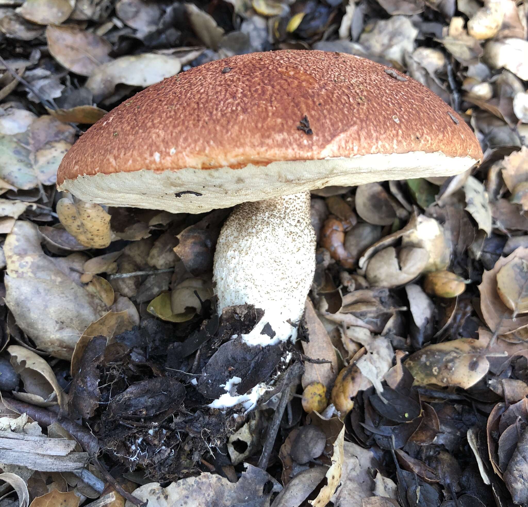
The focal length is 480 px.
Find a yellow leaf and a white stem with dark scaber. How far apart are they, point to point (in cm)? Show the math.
Yellow leaf: pixel (85, 222), depth ≈ 18.9 cm
White stem with dark scaber: pixel (267, 263), depth ≈ 17.6 cm
Offset across the image ≈ 7.3 cm
Depth offset = 18.9 − 17.6 = 1.3 cm
Total distance = √(offset across the image² + depth offset²) = √(7.3² + 1.3²) = 7.4 cm
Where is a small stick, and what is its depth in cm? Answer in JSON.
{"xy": [278, 414], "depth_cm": 18.1}
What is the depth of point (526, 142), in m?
0.218
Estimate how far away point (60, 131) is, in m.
0.207
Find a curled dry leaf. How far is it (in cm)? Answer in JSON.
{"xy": [45, 294], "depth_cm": 18.8}
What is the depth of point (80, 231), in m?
0.192
